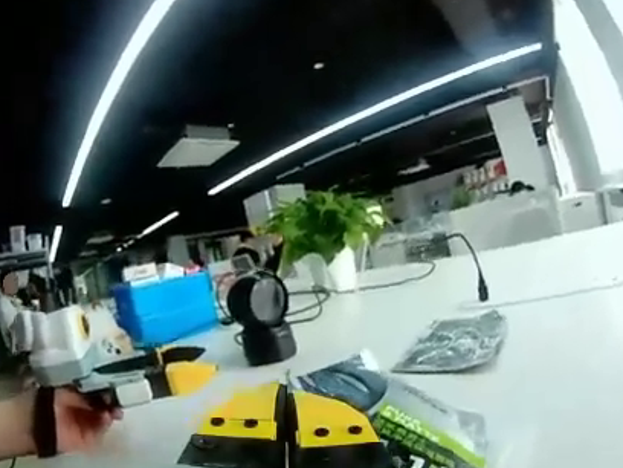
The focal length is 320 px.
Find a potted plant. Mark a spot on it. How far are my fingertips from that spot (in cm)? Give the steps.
Where the fingertips would meet: pixel (328, 364), depth ≈ 12.8 cm
Potted plant: pixel (329, 222), depth ≈ 92.5 cm
Forward = object depth - fingertip depth = 92.5 - 12.8 = 79.7 cm
Right of the fingertips ≈ 6.7 cm
Down from the fingertips ≈ -8.4 cm
Distance = sqrt(forward^2 + right^2 + down^2) = sqrt(79.7^2 + 6.7^2 + (-8.4)^2) = 80.4 cm
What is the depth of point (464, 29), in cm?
262.8
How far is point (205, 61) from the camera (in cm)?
265.9
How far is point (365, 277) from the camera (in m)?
1.048
